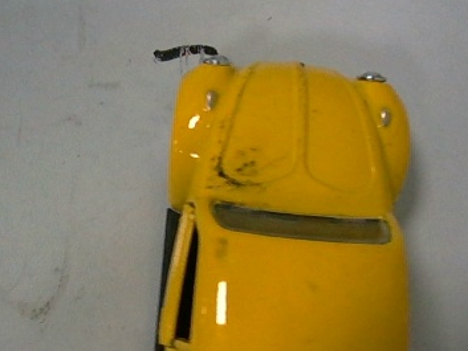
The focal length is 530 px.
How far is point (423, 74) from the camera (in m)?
0.129
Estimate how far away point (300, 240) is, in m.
0.082
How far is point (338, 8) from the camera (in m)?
0.130
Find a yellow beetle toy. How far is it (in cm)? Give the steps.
Position in the image: (287, 323)
Edge pixels: (161, 306), (409, 324)
Apparent size = sqrt((409 - 161)^2 + (324 - 306)^2) = 249 px
Actual size: about 3.9 cm
Depth = focal length * actual size / apparent size = 530 * 3.9 / 249 = 8.3 cm
